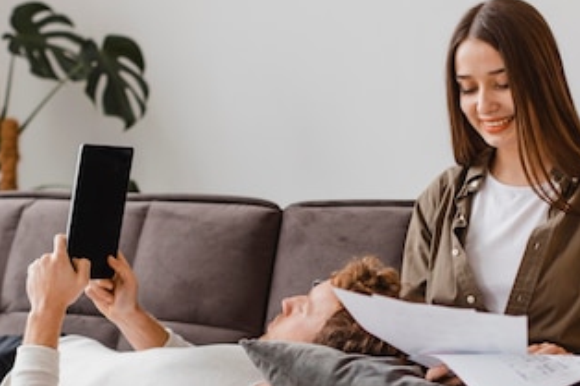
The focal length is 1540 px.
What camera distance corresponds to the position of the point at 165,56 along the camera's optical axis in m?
4.50

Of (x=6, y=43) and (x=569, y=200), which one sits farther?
(x=6, y=43)

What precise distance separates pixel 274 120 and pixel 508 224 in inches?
78.0

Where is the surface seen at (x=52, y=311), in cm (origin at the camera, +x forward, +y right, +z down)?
(235, -36, 18)

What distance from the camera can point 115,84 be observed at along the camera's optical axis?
4255 mm

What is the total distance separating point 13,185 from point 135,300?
74.2 inches

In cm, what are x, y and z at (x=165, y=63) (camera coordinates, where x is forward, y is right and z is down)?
(450, -36, -38)

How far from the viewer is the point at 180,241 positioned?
2.92 m

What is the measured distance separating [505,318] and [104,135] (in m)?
2.77

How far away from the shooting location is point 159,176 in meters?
4.51

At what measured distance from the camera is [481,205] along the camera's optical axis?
97.8 inches

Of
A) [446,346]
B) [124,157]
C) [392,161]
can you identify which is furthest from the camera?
[392,161]

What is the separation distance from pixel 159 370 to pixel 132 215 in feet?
2.20

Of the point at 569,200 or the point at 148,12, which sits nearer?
the point at 569,200

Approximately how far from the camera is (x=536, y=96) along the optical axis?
2.36m

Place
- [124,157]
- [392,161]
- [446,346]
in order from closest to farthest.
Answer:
[446,346]
[124,157]
[392,161]

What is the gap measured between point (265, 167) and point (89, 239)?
1.92 meters

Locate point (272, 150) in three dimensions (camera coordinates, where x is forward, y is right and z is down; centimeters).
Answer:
(435, -5, -12)

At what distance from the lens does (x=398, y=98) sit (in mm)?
4205

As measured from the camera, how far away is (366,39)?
4.24m

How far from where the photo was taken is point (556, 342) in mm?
2289

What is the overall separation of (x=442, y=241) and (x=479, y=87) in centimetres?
26
